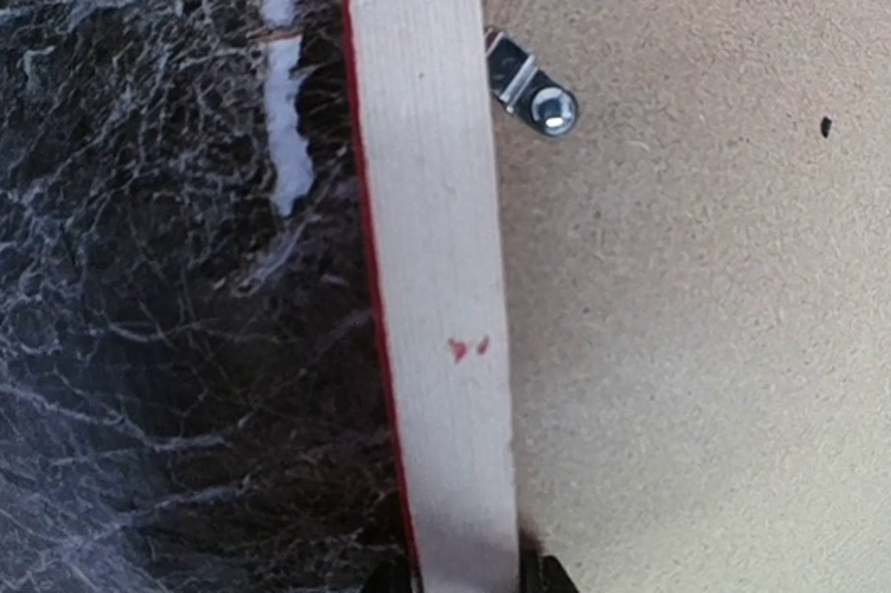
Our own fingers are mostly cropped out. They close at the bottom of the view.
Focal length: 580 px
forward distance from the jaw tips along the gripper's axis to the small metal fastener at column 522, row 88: 17 mm.
